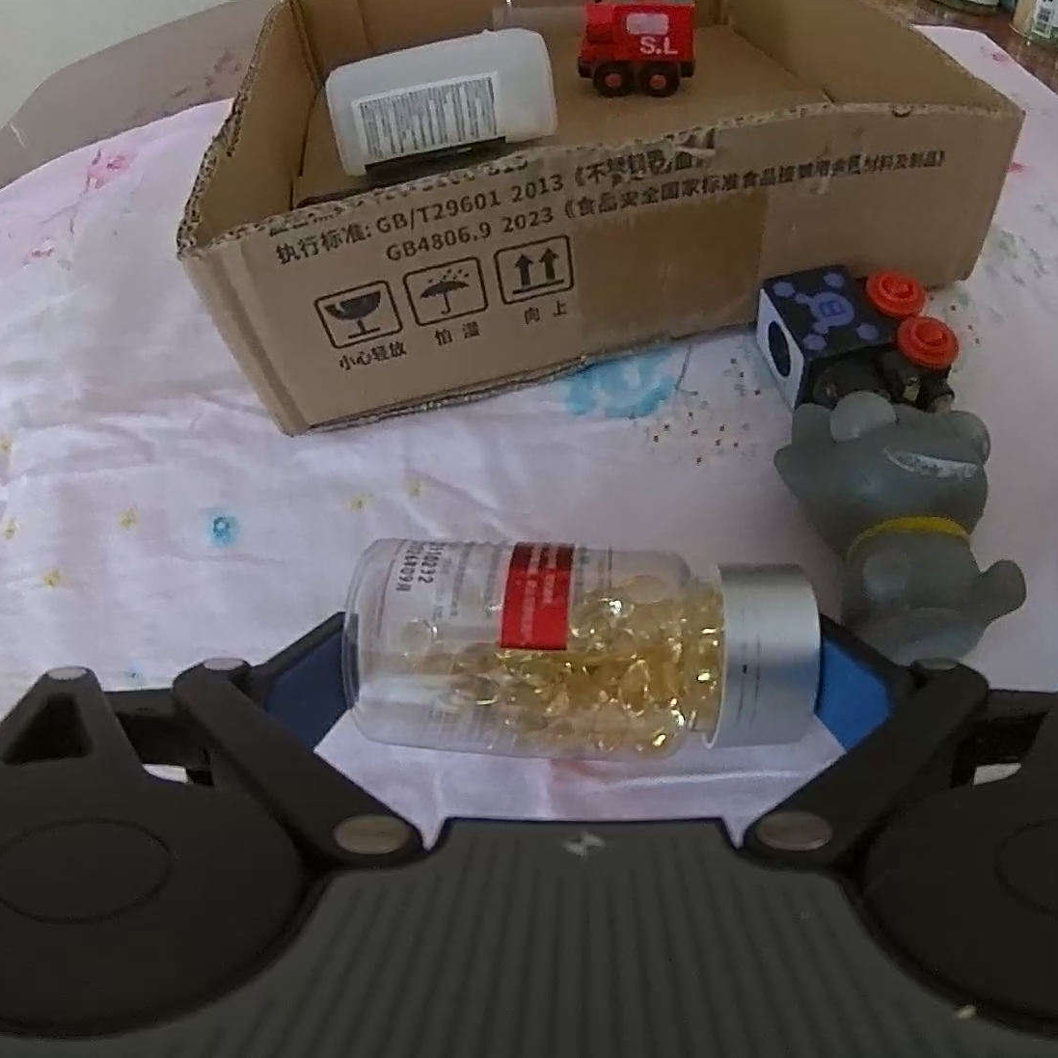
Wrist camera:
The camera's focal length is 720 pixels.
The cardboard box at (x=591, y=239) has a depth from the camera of 7.2 in.
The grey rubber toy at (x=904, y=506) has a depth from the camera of 6.0 in.
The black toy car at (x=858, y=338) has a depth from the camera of 7.5 in.
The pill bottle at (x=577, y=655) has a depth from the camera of 4.9 in.
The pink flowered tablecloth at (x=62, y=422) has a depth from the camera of 8.5 in.
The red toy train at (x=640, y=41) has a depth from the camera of 11.1 in.
